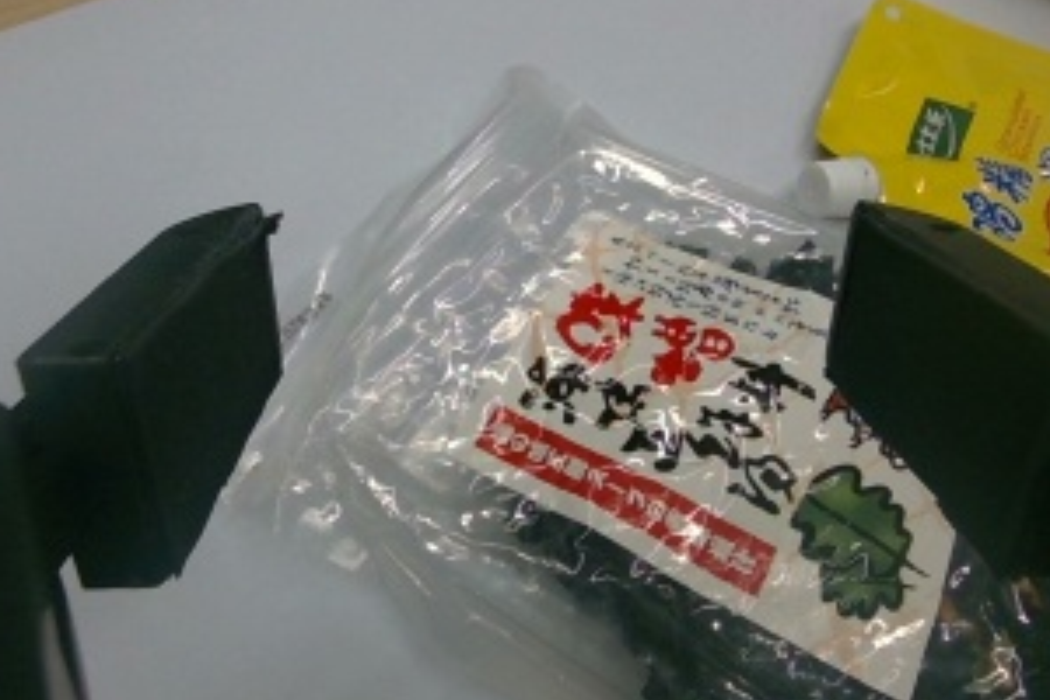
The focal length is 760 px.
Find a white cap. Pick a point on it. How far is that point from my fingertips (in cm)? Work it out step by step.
Where the fingertips would meet: at (541, 251), depth ≈ 10.8 cm
White cap: at (838, 183), depth ≈ 26.1 cm
Ahead = object depth - fingertip depth = 26.1 - 10.8 = 15.3 cm
Right of the fingertips ≈ 10.9 cm
Down from the fingertips ≈ -3.0 cm
Distance = √(ahead² + right² + down²) = √(15.3² + 10.9² + (-3.0)²) = 19.0 cm
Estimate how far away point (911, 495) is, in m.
0.186
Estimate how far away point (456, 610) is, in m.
0.195
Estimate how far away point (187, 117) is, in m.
0.306
